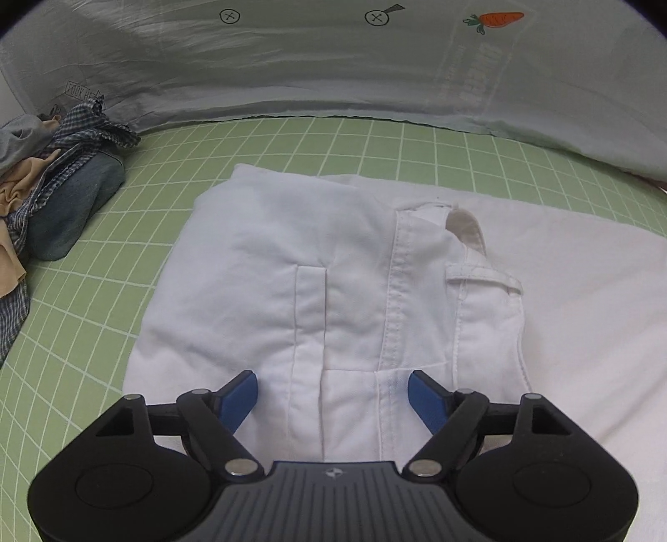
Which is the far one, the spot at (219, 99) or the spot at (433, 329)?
The spot at (219, 99) is more distant.
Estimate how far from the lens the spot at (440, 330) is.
Roughly 15.0 centimetres.
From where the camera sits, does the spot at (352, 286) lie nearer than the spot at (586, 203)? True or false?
True.
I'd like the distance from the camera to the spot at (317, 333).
Estimated at 15.1 centimetres.
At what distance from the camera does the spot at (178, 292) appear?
Depth: 16.4 centimetres.
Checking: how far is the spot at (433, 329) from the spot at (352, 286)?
Around 4.6 centimetres, point to point.
